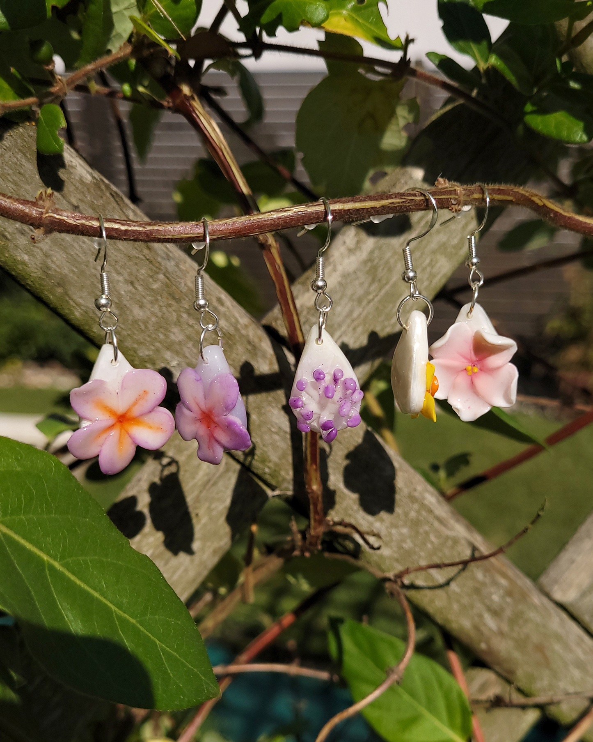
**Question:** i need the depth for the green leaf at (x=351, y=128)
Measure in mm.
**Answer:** 218 millimeters

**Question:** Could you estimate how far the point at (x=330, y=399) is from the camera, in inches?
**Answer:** 6.5 inches

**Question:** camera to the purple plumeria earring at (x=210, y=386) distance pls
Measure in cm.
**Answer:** 16.0 centimeters

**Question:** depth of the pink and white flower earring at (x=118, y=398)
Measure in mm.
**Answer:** 162 millimeters

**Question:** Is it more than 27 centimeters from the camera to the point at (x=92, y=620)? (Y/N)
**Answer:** N

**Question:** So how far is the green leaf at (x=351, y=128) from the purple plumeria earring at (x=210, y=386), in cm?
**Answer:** 9.5 centimeters

